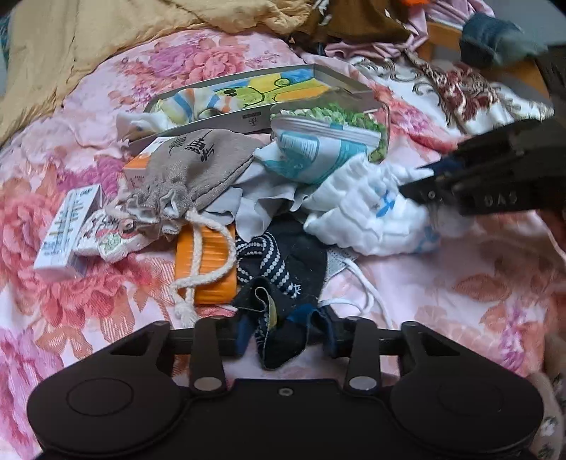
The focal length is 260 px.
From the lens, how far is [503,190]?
9.8cm

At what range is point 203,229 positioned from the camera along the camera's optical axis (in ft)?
0.54

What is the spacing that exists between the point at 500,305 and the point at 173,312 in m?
0.24

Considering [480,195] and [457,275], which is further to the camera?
[457,275]

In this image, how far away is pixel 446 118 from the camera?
0.34 meters

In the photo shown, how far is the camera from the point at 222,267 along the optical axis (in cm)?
14.8

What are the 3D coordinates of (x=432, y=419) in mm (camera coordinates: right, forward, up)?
(32, 43, -39)

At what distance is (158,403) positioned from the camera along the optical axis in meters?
0.05

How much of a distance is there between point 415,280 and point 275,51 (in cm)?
65.3

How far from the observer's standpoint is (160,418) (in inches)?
1.70

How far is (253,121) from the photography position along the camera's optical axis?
311 mm

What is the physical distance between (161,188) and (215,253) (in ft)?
0.18

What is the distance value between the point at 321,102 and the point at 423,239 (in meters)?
0.21

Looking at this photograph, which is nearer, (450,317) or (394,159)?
(450,317)

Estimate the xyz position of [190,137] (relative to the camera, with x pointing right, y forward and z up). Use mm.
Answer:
(-84, 204, 93)

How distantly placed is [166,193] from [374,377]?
0.15 m

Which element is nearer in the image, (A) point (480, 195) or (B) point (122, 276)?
(A) point (480, 195)

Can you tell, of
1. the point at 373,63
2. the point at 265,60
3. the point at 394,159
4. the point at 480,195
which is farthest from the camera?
the point at 265,60

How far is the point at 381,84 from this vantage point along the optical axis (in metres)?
0.43

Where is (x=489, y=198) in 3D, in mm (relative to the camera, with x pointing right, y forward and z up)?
(104, 105, 24)

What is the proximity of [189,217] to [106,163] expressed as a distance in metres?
0.25

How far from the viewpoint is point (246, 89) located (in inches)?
18.09

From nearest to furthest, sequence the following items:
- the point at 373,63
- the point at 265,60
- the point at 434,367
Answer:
the point at 434,367
the point at 373,63
the point at 265,60
